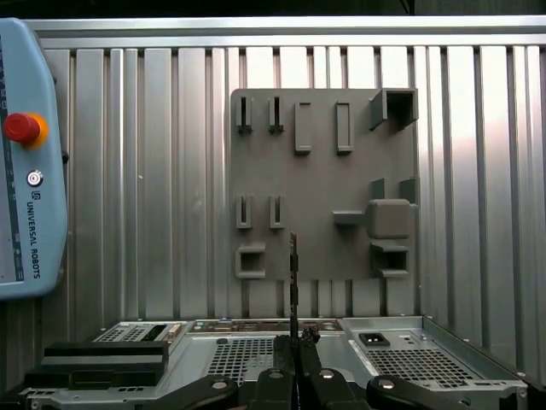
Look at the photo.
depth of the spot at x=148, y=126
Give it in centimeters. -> Around 38.6 cm.
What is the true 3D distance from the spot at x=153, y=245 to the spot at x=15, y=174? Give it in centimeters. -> Around 15.5 cm.
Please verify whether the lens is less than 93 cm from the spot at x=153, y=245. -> Yes.
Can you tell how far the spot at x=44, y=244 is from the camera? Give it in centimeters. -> Around 34.4 cm.
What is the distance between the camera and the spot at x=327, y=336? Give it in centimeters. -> Around 31.8 cm.
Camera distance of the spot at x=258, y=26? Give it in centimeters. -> Around 39.0 cm.
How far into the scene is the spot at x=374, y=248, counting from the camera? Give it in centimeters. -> Around 37.0 cm.
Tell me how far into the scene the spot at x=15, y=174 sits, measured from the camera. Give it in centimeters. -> Around 34.3 cm.
